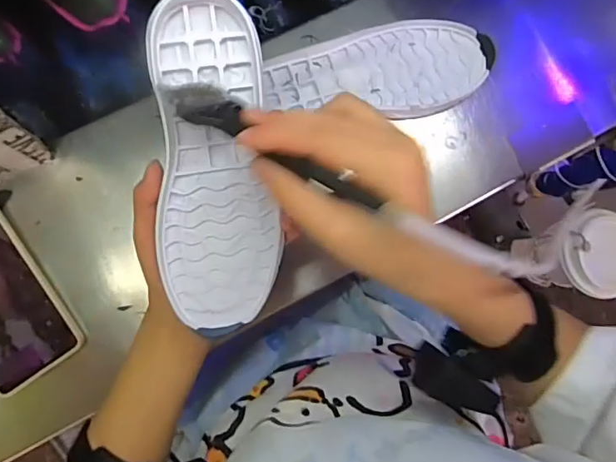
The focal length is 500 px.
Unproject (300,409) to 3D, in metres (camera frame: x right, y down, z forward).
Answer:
(-0.005, 0.131, 0.395)

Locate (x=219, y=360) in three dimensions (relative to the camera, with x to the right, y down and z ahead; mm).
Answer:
(-96, 138, 573)

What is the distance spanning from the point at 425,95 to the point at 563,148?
15.6 cm

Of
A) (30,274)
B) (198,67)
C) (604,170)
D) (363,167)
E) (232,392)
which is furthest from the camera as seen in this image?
(232,392)

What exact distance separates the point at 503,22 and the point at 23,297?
0.542 m

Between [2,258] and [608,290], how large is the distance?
0.576m

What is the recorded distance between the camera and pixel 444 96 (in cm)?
48.7

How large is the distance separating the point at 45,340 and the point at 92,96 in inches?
9.32

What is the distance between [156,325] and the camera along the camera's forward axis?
14.90 inches

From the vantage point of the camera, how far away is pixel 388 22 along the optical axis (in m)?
0.497

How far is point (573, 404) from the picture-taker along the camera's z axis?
334 mm

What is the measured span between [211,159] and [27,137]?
7.93 inches

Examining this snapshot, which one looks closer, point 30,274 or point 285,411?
point 285,411

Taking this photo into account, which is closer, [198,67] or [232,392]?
[198,67]

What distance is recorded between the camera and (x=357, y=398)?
1.354ft

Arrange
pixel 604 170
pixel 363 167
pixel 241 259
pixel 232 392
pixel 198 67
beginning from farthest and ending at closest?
pixel 232 392 → pixel 604 170 → pixel 241 259 → pixel 198 67 → pixel 363 167

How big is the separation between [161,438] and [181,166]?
0.194 meters

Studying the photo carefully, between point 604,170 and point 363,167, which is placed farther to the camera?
point 604,170

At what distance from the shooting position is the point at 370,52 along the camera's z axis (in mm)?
490

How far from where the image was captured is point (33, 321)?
45.6 centimetres

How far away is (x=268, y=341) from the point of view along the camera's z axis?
1.905ft

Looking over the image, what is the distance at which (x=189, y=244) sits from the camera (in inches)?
13.76

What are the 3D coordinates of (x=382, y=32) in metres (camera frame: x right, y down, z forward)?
(0.077, -0.205, 0.491)
